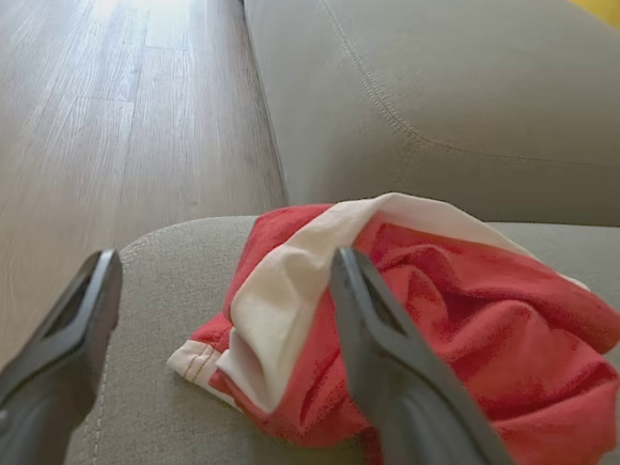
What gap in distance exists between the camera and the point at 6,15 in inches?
50.74

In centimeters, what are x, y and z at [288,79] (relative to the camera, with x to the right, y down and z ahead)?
(-3.5, -24.5, 84.6)

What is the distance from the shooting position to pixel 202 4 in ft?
5.295

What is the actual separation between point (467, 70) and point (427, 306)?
48.9 centimetres

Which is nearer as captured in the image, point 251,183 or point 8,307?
point 8,307

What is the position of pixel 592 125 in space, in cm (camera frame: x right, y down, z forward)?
(29.5, -11.5, 60.7)

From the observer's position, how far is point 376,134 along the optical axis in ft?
1.897

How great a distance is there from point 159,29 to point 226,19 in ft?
0.758

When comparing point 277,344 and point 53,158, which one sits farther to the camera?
point 53,158

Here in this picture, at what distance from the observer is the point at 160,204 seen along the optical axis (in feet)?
2.898

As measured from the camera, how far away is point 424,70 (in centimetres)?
62.8

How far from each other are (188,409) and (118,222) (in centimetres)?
62.8

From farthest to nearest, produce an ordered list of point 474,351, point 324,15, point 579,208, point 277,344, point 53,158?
point 53,158
point 324,15
point 579,208
point 474,351
point 277,344

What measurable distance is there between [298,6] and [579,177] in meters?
0.522

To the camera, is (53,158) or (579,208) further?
(53,158)

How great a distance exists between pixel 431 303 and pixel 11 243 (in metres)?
0.716

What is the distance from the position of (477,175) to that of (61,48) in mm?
1107

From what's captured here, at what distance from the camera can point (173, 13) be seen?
4.974 feet

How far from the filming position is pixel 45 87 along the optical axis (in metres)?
1.079

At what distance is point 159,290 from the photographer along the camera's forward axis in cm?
32.4

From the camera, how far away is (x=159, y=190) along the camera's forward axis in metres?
0.912

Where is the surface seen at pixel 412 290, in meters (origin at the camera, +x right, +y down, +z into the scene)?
(0.039, 0.023, 0.226)

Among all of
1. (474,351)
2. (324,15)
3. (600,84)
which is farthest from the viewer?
(324,15)
